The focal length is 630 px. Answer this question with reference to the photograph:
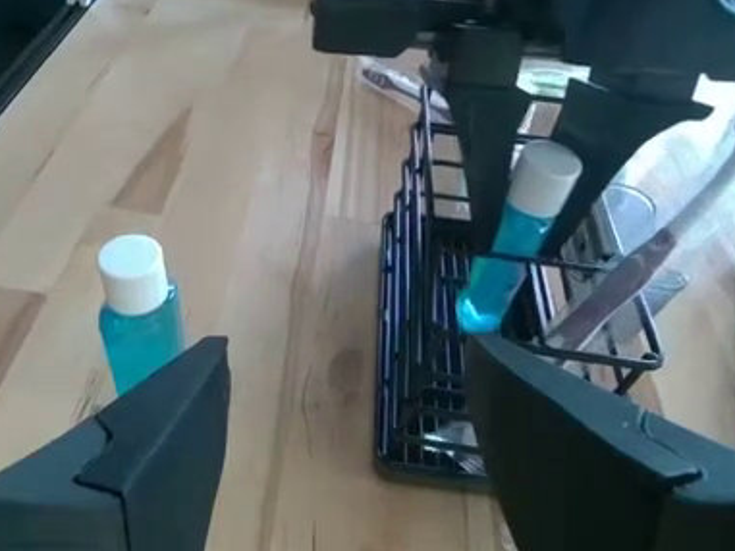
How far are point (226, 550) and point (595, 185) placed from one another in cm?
20.0

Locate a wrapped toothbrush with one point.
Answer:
(691, 193)

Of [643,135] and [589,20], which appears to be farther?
[643,135]

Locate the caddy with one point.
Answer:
(440, 357)

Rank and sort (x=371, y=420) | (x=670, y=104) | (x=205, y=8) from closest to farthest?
(x=670, y=104), (x=371, y=420), (x=205, y=8)

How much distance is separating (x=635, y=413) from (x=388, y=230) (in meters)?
0.28

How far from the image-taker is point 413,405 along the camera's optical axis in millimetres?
247

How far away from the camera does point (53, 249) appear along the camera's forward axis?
321 millimetres

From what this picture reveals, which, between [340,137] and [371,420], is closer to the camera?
[371,420]

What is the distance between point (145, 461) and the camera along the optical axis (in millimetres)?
62

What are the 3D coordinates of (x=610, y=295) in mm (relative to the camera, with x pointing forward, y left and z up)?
(223, -82, -7)

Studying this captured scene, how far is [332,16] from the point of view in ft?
0.64

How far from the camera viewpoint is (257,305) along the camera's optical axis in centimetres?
31.9

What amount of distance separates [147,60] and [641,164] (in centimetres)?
36.9

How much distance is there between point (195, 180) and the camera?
37.6 cm

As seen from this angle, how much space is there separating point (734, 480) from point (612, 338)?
0.567 ft

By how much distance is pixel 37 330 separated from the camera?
287 millimetres

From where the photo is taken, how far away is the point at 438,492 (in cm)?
27.0

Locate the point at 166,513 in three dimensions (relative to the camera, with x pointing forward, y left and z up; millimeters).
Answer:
(68, 22, -26)
